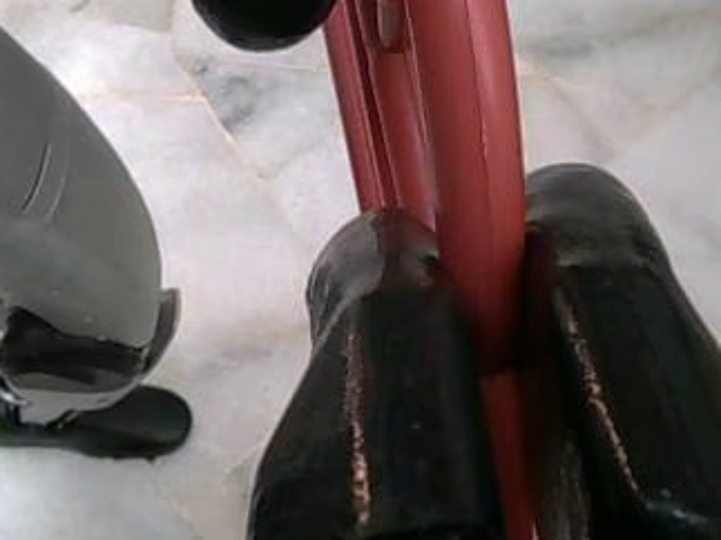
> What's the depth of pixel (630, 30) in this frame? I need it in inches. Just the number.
44.1
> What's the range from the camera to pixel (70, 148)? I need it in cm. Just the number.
32.3
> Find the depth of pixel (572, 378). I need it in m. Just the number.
0.065
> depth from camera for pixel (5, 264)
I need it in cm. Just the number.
33.0
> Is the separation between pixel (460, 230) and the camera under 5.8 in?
yes
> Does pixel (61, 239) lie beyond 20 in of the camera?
no
